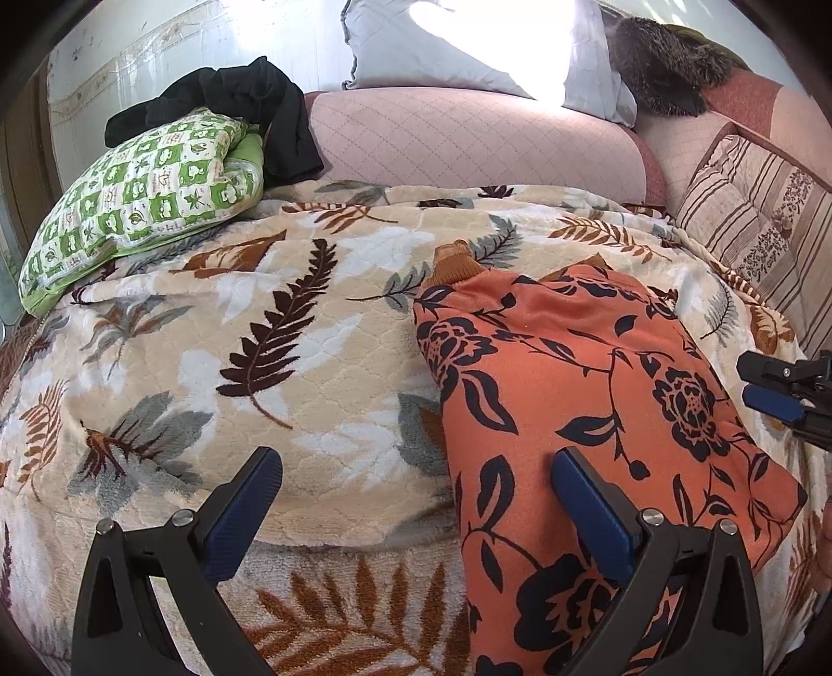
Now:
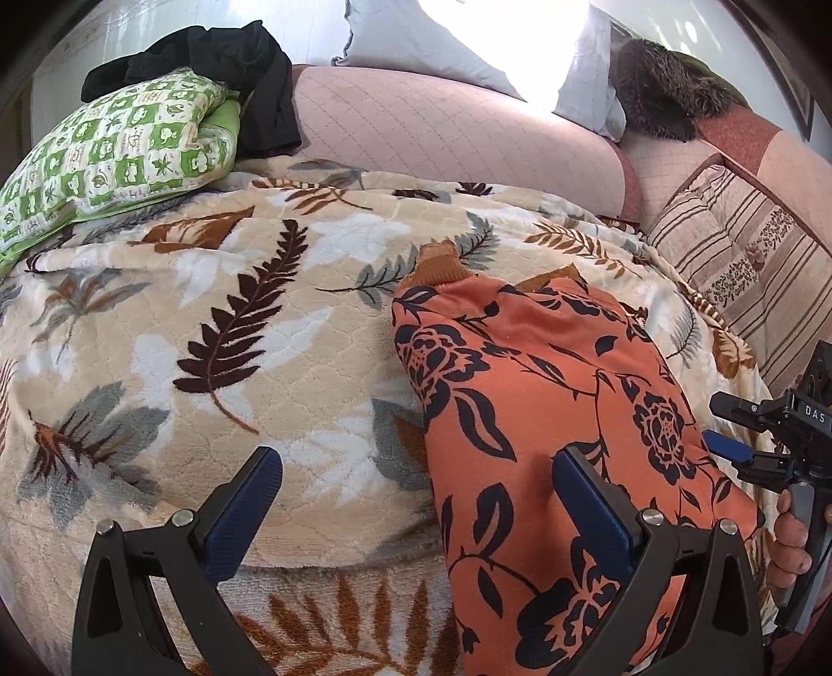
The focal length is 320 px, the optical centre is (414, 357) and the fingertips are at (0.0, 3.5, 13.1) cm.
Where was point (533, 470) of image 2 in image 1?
[537, 442]
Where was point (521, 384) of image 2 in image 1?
[528, 363]
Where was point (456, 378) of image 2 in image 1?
[464, 362]
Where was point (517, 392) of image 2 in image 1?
[523, 371]
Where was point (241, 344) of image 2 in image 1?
[278, 352]
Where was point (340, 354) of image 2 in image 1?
[370, 355]
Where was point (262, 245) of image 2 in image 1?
[295, 264]
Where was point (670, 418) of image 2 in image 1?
[697, 393]
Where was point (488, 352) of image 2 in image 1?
[498, 338]
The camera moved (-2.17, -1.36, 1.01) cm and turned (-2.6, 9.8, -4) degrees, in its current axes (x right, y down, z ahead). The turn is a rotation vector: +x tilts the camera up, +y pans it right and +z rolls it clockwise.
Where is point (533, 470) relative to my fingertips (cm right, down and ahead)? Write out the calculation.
Same point in image 1: (537, 442)
Lens distortion: small
Corrected for the turn = (537, 442) rotated by (2.6, -9.8, 4) degrees = (471, 429)
Disparity in x = 471 - 533 = -62 px
Pixels from centre = 471 - 414 = 57 px
Depth = (focal length · move right - pixels from centre · move ahead) / disparity = (320 · (-2.17) - 57 · 1.01) / (-62) = (-694.4 - 57.57) / (-62) = -751.97 / (-62) = 12.1 cm
Right of the camera ≈ 4.9 cm
Down from the camera ≈ 4.7 cm
From the fingertips = (right, down, depth) - fingertips = (4.9, 4.7, 12.1) - (0.0, 3.5, 13.1) = (4.9, 1.2, -1.0) cm
Between the fingers? maybe
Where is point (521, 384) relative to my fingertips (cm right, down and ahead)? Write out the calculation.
Same point in image 1: (528, 363)
Lens distortion: small
Corrected for the turn = (528, 363) rotated by (2.6, -9.8, 4) degrees = (469, 354)
Disparity in x = 469 - 521 = -52 px
Pixels from centre = 469 - 414 = 55 px
Depth = (focal length · move right - pixels from centre · move ahead) / disparity = (320 · (-2.17) - 55 · 1.01) / (-52) = (-694.4 - 55.55) / (-52) = -749.95 / (-52) = 14.4 cm
Right of the camera ≈ 5.0 cm
Down from the camera ≈ 1.2 cm
From the fingertips = (right, down, depth) - fingertips = (5.0, 1.2, 14.4) - (0.0, 3.5, 13.1) = (5.0, -2.3, 1.3) cm
Between the fingers? no
